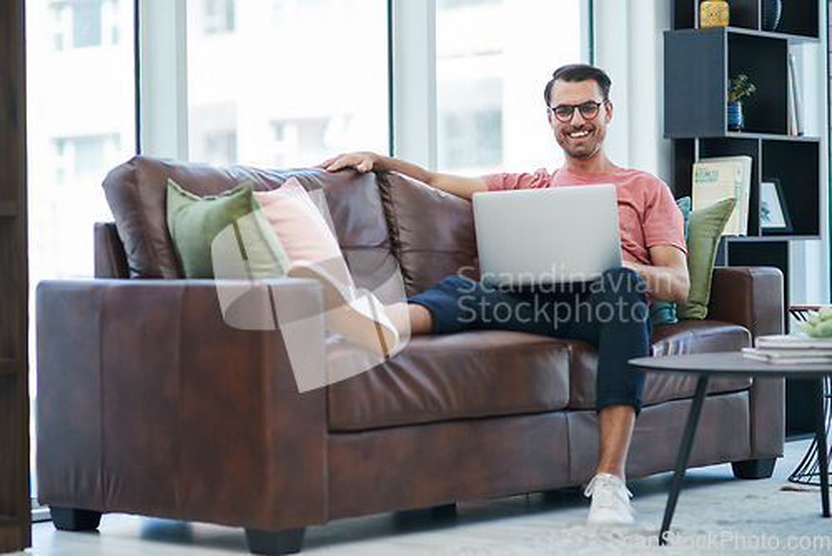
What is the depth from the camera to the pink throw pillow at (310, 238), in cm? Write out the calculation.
Opposite edges: (288, 179), (346, 286)
Actual span across the line of sight ≈ 30.2 cm
Span in the image = √((346 - 288)² + (286 - 179)²) = 122 px
Focal length ≈ 2050 px
Depth = focal length × actual span / span in the image = 2050 × 30.2 / 122 = 507.5 cm
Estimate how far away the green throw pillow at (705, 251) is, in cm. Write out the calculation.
Opposite edges: (714, 203), (683, 320)
Actual span across the line of sight ≈ 38.0 cm
Span in the image = √((714 - 683)² + (320 - 203)²) = 121 px
Depth = focal length × actual span / span in the image = 2050 × 38.0 / 121 = 643.8 cm
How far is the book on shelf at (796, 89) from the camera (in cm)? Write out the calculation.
Opposite edges: (792, 53), (801, 136)
Actual span across the line of sight ≈ 34.9 cm
Span in the image = √((801 - 792)² + (136 - 53)²) = 83 px
Depth = focal length × actual span / span in the image = 2050 × 34.9 / 83 = 862.0 cm
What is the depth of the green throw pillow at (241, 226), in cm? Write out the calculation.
Opposite edges: (168, 231), (274, 232)
Actual span across the line of sight ≈ 24.6 cm
Span in the image = √((274 - 168)² + (232 - 231)²) = 106 px
Depth = focal length × actual span / span in the image = 2050 × 24.6 / 106 = 475.8 cm
